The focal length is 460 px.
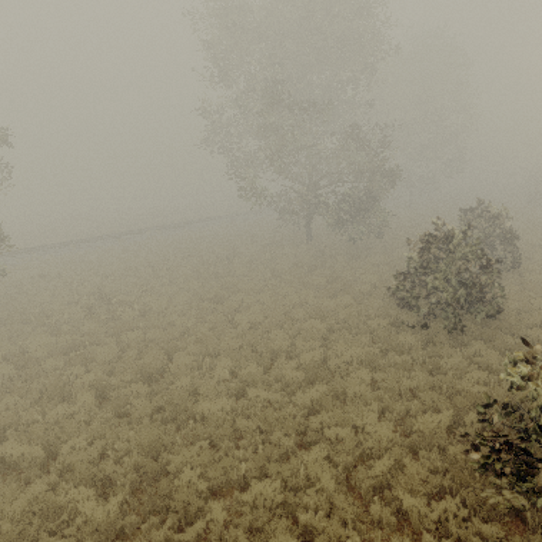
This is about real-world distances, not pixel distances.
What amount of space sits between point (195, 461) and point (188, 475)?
0.56 m

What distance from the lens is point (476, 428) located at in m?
9.35

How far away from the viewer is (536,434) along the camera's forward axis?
5.79 m

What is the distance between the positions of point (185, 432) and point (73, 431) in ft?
7.64

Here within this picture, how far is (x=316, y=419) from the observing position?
9960 millimetres

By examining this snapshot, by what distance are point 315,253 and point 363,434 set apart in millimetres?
18639

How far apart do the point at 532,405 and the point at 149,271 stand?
23.4m

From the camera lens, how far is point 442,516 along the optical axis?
281 inches

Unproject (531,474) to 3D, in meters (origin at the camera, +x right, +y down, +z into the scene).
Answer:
(3.37, 2.61, 5.75)

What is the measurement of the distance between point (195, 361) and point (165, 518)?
6121mm

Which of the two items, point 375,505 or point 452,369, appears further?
point 452,369

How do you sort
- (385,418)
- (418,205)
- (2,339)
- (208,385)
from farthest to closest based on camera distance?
(418,205) → (2,339) → (208,385) → (385,418)

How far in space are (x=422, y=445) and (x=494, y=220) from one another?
46.3 feet

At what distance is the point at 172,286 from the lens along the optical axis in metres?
23.2

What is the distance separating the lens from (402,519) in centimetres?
776

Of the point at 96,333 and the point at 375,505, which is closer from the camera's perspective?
the point at 375,505

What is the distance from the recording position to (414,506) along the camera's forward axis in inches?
289

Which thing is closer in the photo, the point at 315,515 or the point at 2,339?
the point at 315,515

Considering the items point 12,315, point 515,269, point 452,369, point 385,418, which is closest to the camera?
point 385,418

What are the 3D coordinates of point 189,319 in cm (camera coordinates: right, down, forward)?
(-287, 171, 1805)

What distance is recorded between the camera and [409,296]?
48.0 feet
